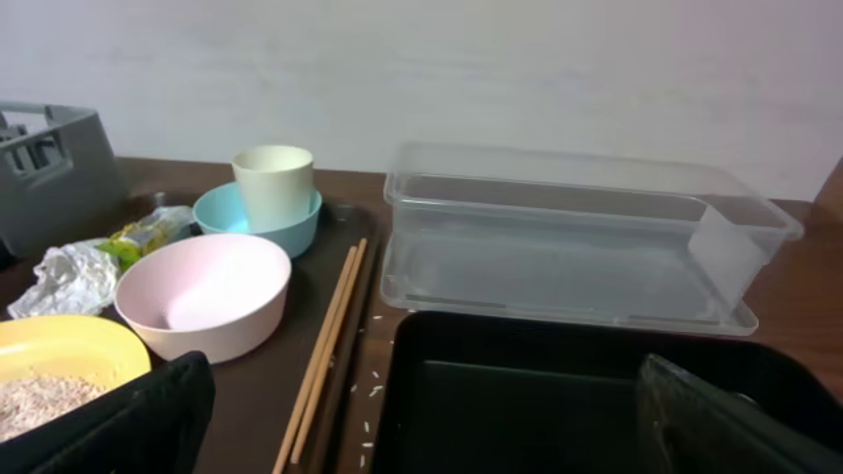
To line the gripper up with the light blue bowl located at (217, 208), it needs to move 20.1cm left.
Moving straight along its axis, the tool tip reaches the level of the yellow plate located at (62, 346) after 16.5cm.
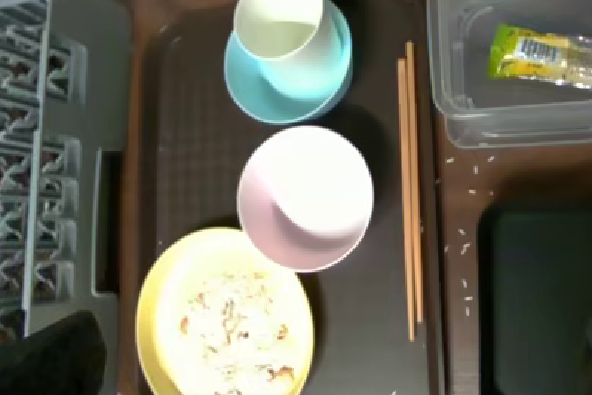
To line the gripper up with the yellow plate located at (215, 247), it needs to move 11.7cm left.
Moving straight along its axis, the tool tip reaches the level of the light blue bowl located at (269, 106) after 35.5cm.
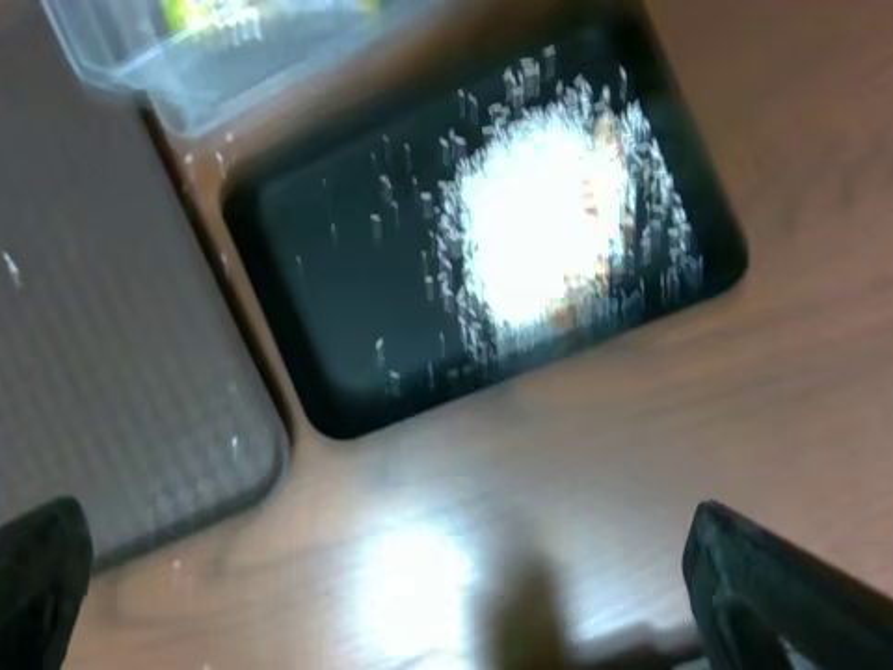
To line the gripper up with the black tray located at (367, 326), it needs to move 1.0cm left.
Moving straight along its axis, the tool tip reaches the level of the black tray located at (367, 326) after 29.7cm.
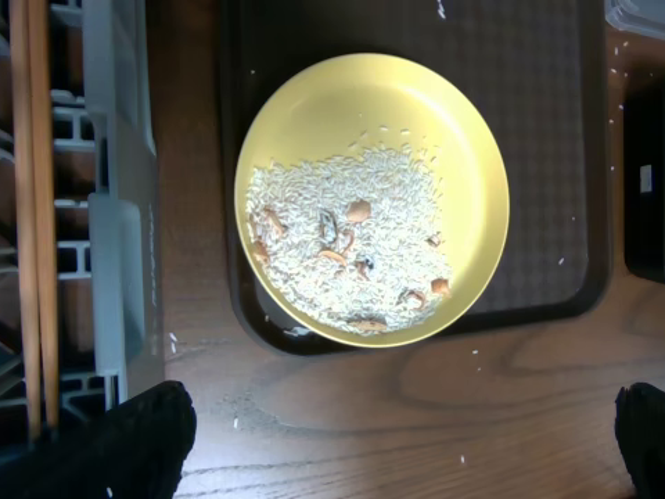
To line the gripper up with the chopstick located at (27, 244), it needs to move 17.6cm left.
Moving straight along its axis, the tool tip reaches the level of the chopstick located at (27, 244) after 11.8cm.
